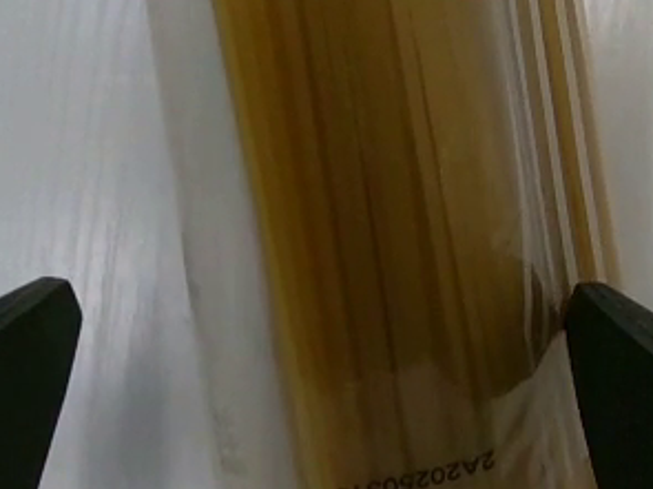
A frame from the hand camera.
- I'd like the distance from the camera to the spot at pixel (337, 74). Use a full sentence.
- The range from the camera to the spot at pixel (337, 74) is 11.8cm.
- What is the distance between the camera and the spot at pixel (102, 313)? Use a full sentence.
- The estimated depth of the spot at pixel (102, 313) from the camera is 20.2cm.
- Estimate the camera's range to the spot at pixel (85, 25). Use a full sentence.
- The spot at pixel (85, 25) is at a depth of 18.9cm.
